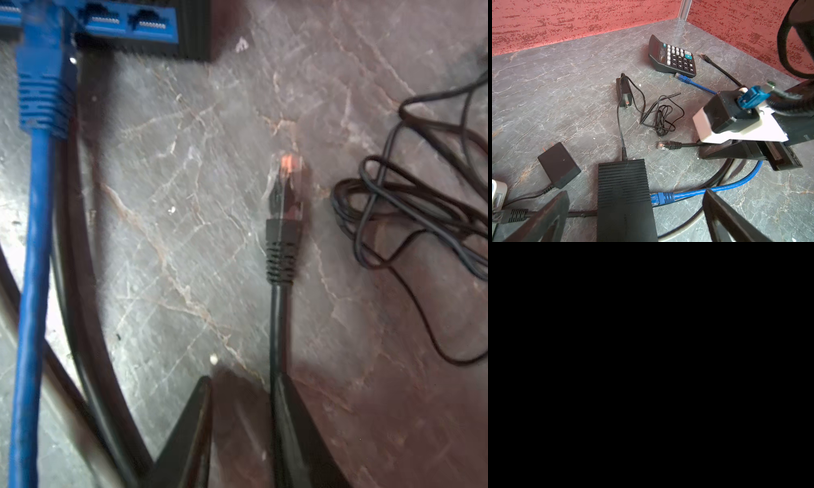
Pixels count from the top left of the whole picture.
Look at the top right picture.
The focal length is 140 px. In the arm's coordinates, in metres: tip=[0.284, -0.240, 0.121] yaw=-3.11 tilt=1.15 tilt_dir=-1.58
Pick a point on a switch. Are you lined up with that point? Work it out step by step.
Switch: pixel (623, 188)
Where the gripper would land if it went straight down: (628, 215)
Offset right in the image ≈ -0.007 m
Offset up in the image ≈ 0.027 m
Image right, in the arm's axes = (cos(yaw), sin(yaw)) = (cos(-3.11), sin(-3.11)) = (-1.000, -0.032)
Image up, in the arm's axes = (-sin(yaw), cos(yaw)) = (0.032, -1.000)
Move = offset right × image right + offset up × image up = -0.007 × (-1.000, -0.032) + 0.027 × (0.032, -1.000) = (0.008, -0.027) m
Target = tip + move = (0.284, -0.240) + (0.008, -0.027) = (0.292, -0.267) m
Distance to move = √(0.008² + (-0.027)²) = 0.028 m
Lined up (within 0.02 m)? 0.028 ≥ 0.02, so no
